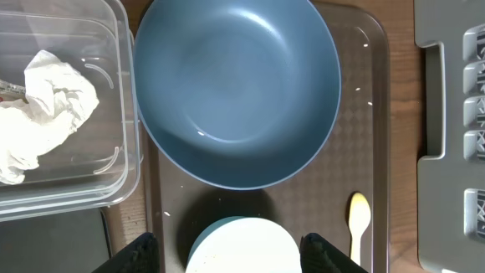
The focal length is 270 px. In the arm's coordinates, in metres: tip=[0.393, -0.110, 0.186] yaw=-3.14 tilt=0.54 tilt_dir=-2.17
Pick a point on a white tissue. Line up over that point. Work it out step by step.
White tissue: pixel (12, 131)
Spot straight below the gripper: (167, 180)
Gap right in the picture ≈ -0.111 m
Gap up in the picture ≈ 0.044 m
Picture right, in the arm's axes = (cos(yaw), sin(yaw)) = (cos(-3.14), sin(-3.14)) = (-1.000, -0.002)
Picture up, in the arm's axes = (-sin(yaw), cos(yaw)) = (0.002, -1.000)
Move = gap right × picture right + gap up × picture up = -0.111 × (-1.000, -0.002) + 0.044 × (0.002, -1.000) = (0.111, -0.044) m
New position = tip + move = (0.393, -0.110) + (0.111, -0.044) = (0.504, -0.154) m
Distance to move = √(0.111² + (-0.044)²) = 0.119 m
Already lined up (within 0.02 m)? 0.119 ≥ 0.02, so no
